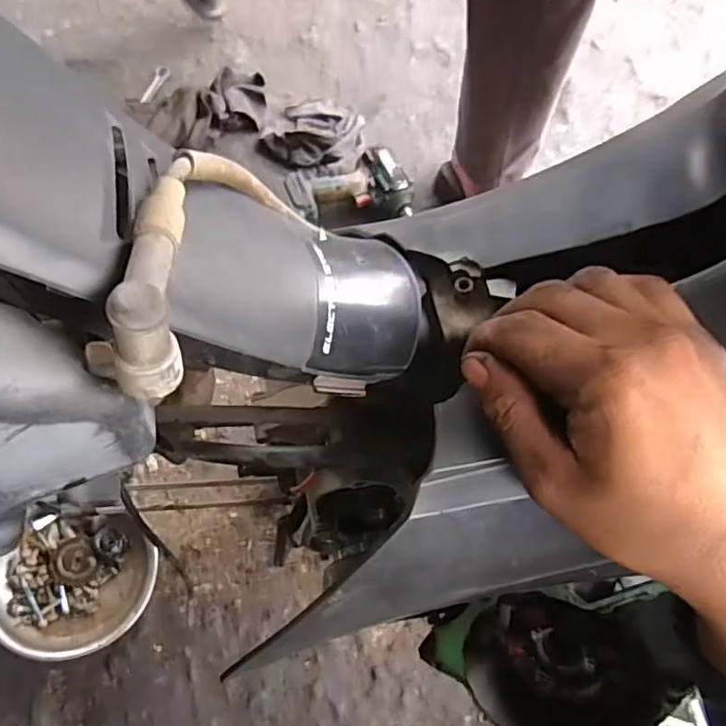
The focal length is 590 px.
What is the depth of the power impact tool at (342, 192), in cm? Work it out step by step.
Edges: (288, 196), (411, 180)
Real size parallel to the image plane ~ 20.6 cm
Size in pixels = sqrt((411 - 288)**2 + (196 - 180)**2) = 124 px
Depth = focal length * real size / size in pixels = 590 * 20.6 / 124 = 98.0 cm
